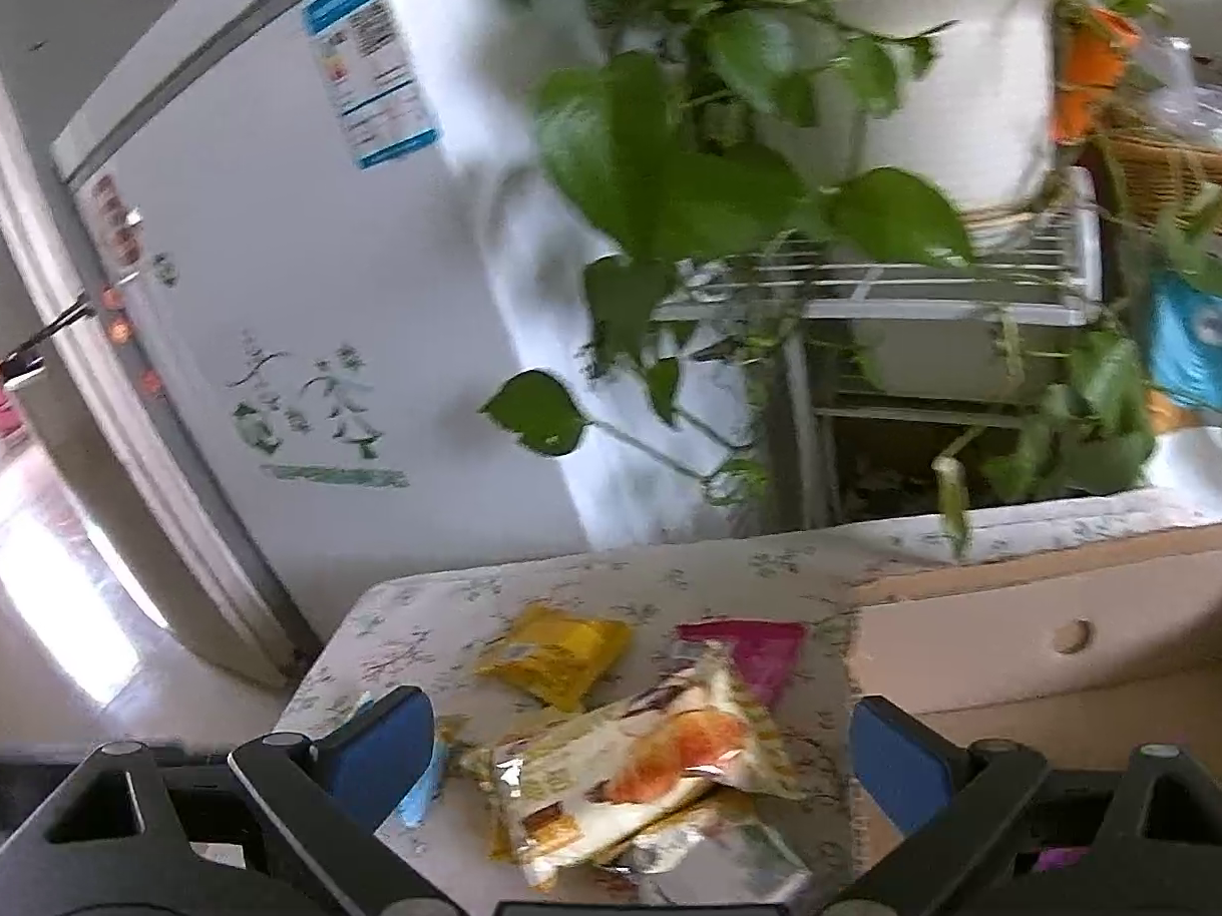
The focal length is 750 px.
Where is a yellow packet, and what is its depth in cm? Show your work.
Location: (556, 650)
Edge pixels: (534, 698), (571, 613)
Size in the image = sqrt((571 - 534)^2 + (698 - 613)^2) = 93 px
Real size ≈ 5.1 cm
Depth = focal length * real size / size in the image = 750 * 5.1 / 93 = 41.1 cm
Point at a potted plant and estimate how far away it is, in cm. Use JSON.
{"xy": [863, 75], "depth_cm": 24.8}
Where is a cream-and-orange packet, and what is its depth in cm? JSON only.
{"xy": [652, 765], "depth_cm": 27.2}
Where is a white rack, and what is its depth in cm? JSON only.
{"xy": [914, 285], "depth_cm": 33.5}
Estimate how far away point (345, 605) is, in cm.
76.2
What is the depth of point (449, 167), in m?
0.34
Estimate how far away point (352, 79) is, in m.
0.33
